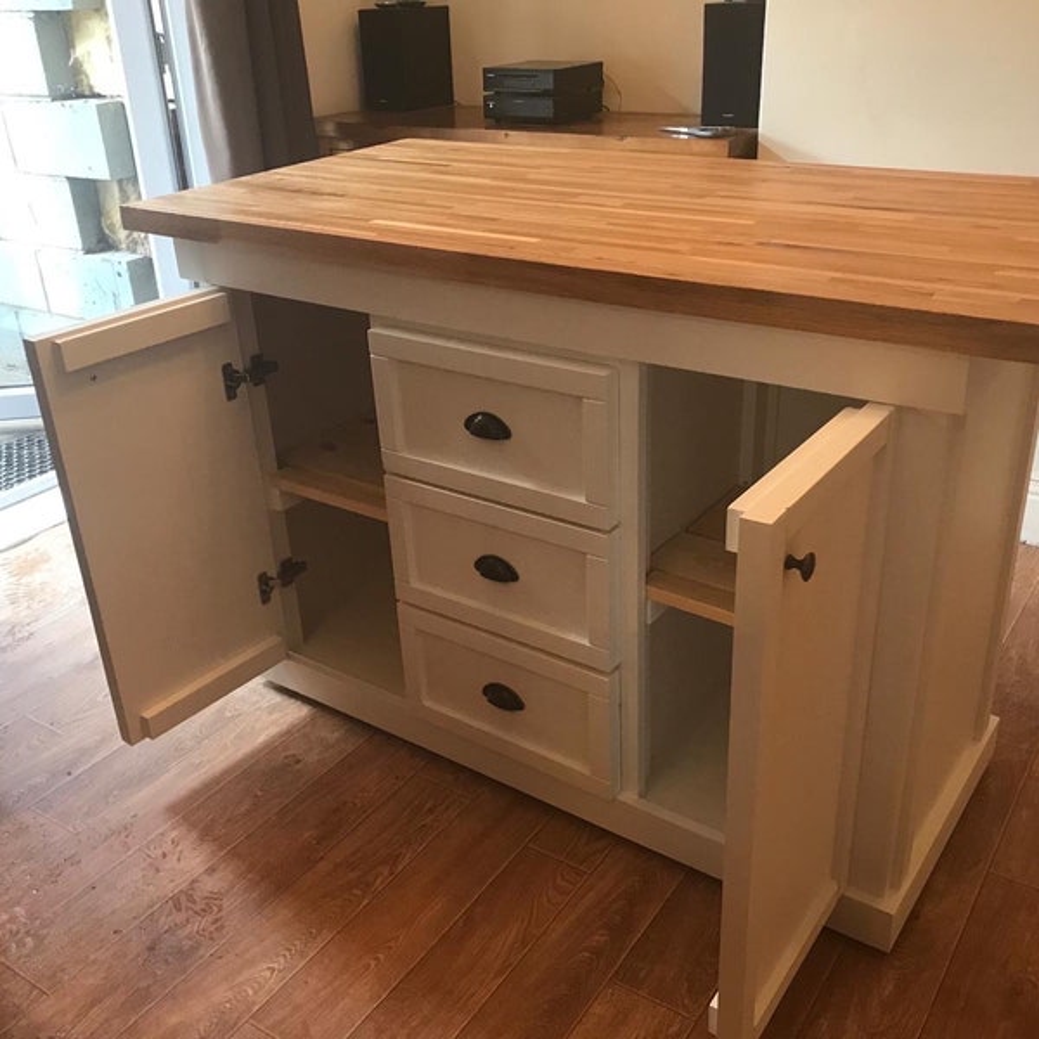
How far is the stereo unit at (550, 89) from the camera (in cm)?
265.6
